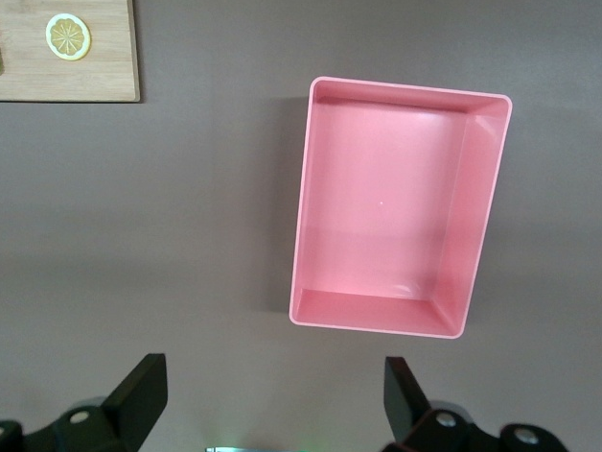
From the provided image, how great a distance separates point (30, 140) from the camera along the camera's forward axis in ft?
1.834

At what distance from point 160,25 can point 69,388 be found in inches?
24.75

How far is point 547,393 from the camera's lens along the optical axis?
2.092ft

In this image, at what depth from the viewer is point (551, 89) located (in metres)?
0.524

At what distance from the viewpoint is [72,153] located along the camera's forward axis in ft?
1.845

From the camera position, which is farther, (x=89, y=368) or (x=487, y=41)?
(x=89, y=368)

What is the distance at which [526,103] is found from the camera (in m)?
0.529

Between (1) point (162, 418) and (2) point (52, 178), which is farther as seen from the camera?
(1) point (162, 418)

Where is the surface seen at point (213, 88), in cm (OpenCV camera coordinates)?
(-12.7, -19.8, 53.6)

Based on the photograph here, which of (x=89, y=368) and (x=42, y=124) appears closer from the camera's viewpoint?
(x=42, y=124)

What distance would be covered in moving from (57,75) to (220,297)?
404mm

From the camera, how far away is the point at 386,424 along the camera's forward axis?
2.170 ft

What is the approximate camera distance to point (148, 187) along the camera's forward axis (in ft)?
1.877

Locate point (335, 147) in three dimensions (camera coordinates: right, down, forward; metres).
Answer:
(0.052, -0.117, 0.551)

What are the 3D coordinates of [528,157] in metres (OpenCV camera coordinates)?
(0.339, -0.102, 0.547)

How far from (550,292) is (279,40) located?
575mm

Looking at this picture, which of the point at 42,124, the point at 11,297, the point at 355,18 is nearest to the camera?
the point at 355,18

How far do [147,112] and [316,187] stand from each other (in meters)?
0.274

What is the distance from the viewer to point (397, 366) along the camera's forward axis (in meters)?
0.135

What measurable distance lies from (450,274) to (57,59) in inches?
25.27

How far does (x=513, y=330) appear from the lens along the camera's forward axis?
0.611m

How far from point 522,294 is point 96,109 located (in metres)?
0.723

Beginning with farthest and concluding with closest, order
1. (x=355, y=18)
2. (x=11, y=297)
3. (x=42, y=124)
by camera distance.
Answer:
(x=11, y=297)
(x=42, y=124)
(x=355, y=18)
